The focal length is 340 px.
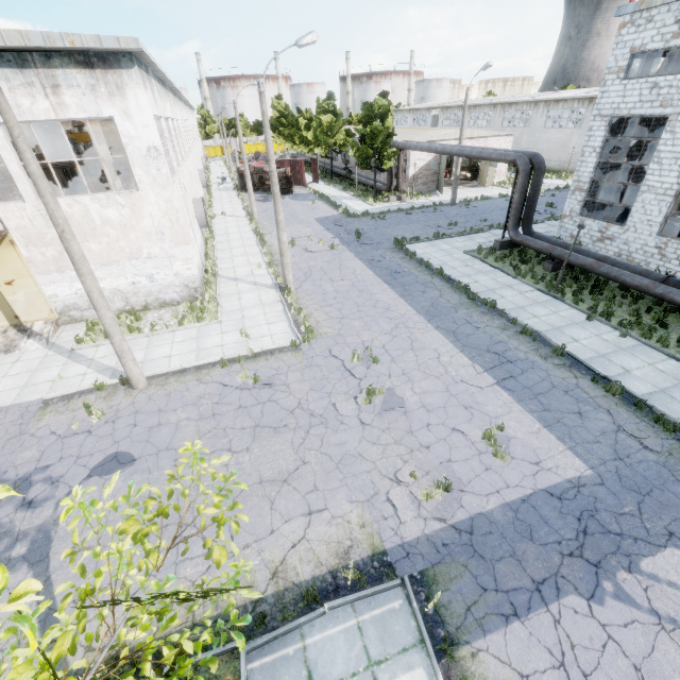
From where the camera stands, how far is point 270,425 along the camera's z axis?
33.4 ft

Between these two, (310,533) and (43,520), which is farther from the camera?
(43,520)

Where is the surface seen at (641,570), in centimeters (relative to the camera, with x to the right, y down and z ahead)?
(586, 448, 662)

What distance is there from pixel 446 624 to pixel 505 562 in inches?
67.7

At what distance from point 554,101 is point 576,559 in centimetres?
5386

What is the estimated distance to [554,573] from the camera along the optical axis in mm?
6641

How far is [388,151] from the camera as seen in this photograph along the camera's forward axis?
31984 mm

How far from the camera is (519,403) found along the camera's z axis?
34.3 ft

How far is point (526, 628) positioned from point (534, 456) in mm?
3973

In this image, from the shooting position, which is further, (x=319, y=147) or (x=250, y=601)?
(x=319, y=147)

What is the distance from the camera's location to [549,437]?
9.34 meters

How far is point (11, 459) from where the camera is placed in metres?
9.60

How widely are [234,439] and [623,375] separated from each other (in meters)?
12.6

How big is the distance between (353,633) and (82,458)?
8432 mm

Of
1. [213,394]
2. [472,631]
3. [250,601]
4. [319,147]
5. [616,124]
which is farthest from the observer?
[319,147]

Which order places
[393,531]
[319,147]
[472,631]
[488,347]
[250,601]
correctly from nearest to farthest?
1. [472,631]
2. [250,601]
3. [393,531]
4. [488,347]
5. [319,147]

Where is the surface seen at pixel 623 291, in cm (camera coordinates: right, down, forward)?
(1347, -230, 1617)

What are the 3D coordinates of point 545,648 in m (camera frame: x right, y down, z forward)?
(3.47, 5.20, 5.73)

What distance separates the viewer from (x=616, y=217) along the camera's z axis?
22969 mm

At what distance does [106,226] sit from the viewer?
1459 cm

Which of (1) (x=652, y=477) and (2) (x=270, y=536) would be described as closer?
(2) (x=270, y=536)

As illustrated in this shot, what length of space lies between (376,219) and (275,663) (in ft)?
94.0

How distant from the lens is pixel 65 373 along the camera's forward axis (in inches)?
507
